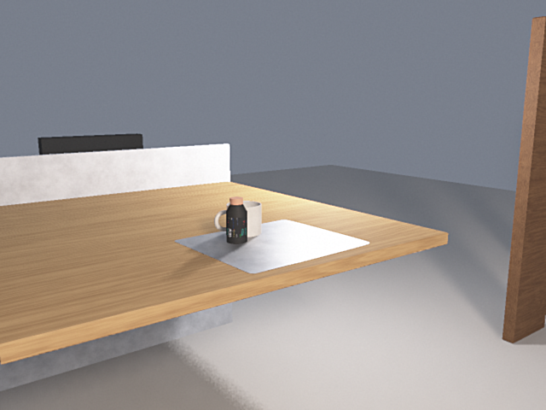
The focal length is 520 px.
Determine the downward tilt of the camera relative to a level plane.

11 degrees

